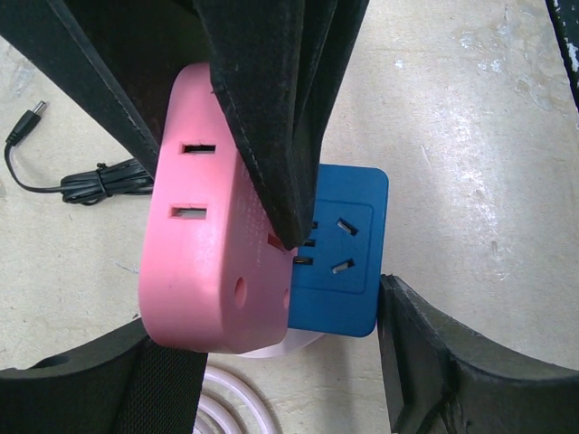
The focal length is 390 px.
Which way across the photo must the blue socket block seen at 336,267 be dragged so that it reaches the pink plug? Answer right or left.
left
Thinking about the blue socket block seen at 336,267, would the pink plug need to go farther away from the camera or closer to the camera to end up in the same spot?
farther
